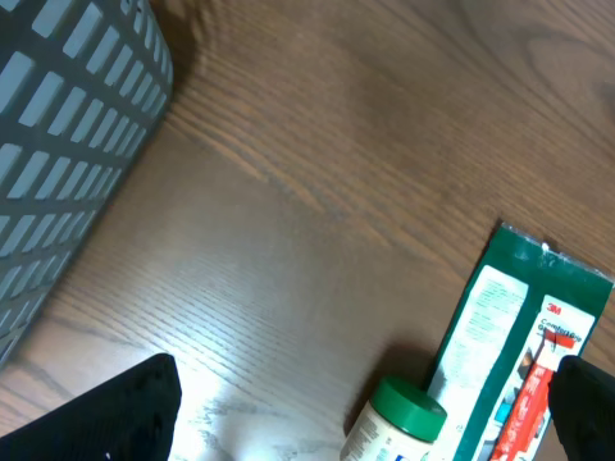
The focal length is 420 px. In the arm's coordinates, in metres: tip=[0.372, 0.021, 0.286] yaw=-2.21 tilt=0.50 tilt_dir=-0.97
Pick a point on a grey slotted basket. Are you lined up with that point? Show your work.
Grey slotted basket: at (60, 68)
Spot straight below the gripper: (304, 271)
Offset right in the image: about -0.119 m
Offset up in the image: about 0.108 m
Image right, in the arm's axes = (cos(yaw), sin(yaw)) = (cos(-2.21), sin(-2.21)) = (-0.597, -0.803)
Image up, in the arm's axes = (-sin(yaw), cos(yaw)) = (0.803, -0.597)
Move = offset right * image right + offset up * image up = -0.119 * (-0.597, -0.803) + 0.108 * (0.803, -0.597) = (0.158, 0.031) m
Target = tip + move = (0.372, 0.021) + (0.158, 0.031) = (0.530, 0.052) m
Length of the move = sqrt(0.158^2 + 0.031^2) = 0.161 m
Lined up (within 0.02 m)? 0.161 >= 0.02, so no
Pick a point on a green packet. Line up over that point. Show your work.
Green packet: at (536, 295)
Spot straight below the gripper: (304, 271)
Offset right in the image: about 0.226 m
Offset up in the image: about -0.023 m
Image right, in the arm's axes = (cos(yaw), sin(yaw)) = (cos(-2.21), sin(-2.21)) = (-0.597, -0.803)
Image up, in the arm's axes = (-sin(yaw), cos(yaw)) = (0.803, -0.597)
Move = offset right * image right + offset up * image up = 0.226 * (-0.597, -0.803) + (-0.023) * (0.803, -0.597) = (-0.153, -0.168) m
Target = tip + move = (0.372, 0.021) + (-0.153, -0.168) = (0.219, -0.147) m
Length of the move = sqrt((-0.153)^2 + (-0.168)^2) = 0.227 m
Lined up already (within 0.02 m)? 0.227 >= 0.02, so no
